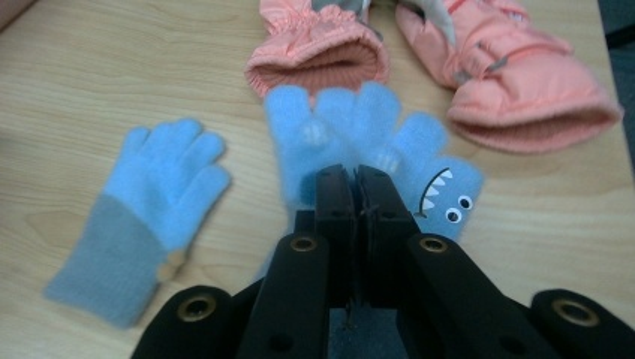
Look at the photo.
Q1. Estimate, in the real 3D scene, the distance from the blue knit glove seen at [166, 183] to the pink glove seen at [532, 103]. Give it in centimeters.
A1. The distance of the blue knit glove seen at [166, 183] from the pink glove seen at [532, 103] is about 22.2 cm.

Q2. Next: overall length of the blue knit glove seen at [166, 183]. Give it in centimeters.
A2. The span of the blue knit glove seen at [166, 183] along its longest direction is 13.2 cm.

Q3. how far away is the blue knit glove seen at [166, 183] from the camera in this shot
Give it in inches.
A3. The range from the camera to the blue knit glove seen at [166, 183] is 8.1 in.

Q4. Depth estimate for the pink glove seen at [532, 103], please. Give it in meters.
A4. The estimated depth of the pink glove seen at [532, 103] from the camera is 0.181 m.

